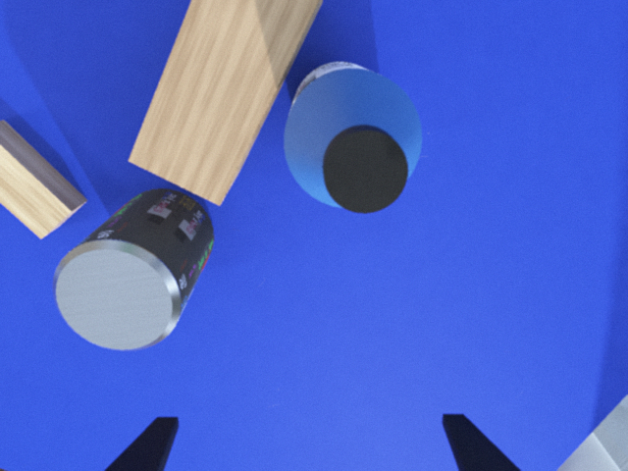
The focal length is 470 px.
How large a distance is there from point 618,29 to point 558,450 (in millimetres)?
380

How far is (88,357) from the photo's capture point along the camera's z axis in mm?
416

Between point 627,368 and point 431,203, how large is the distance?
24.8 cm

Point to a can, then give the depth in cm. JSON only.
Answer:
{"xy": [134, 271], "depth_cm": 26.2}

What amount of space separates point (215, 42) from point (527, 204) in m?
0.26

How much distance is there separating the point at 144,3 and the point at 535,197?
314 mm

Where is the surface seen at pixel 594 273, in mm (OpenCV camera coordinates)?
(231, 31, 386)

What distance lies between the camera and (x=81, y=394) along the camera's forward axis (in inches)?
16.97

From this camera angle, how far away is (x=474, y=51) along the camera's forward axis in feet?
1.06

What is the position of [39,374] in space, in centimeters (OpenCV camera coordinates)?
(-24.8, 12.5, 42.2)

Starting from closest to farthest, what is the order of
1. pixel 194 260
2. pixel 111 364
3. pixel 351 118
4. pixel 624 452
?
pixel 351 118 < pixel 194 260 < pixel 111 364 < pixel 624 452

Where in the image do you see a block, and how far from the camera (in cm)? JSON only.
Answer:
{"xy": [220, 89], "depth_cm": 25.0}

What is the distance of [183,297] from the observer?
278 millimetres

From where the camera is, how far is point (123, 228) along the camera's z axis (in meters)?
0.28

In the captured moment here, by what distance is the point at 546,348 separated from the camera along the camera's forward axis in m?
0.41

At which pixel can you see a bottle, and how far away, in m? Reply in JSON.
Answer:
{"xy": [357, 151], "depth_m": 0.162}

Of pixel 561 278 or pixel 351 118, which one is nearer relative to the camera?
pixel 351 118

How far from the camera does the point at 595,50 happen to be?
12.68 inches

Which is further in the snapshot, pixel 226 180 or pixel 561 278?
pixel 561 278

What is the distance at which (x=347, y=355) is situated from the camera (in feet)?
1.36
